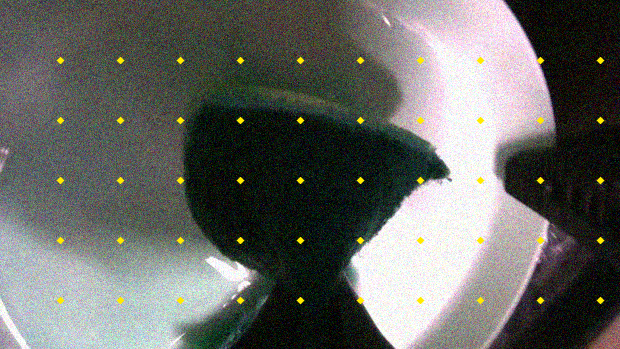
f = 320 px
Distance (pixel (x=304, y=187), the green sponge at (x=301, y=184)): 0.1 cm.
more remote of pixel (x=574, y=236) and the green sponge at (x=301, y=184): Pixel (x=574, y=236).
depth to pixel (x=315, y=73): 8.8 cm.
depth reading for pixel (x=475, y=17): 9.4 cm.
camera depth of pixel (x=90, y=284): 9.1 cm.
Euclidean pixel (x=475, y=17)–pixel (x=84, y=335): 15.4 cm.
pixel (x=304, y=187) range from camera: 7.7 cm.
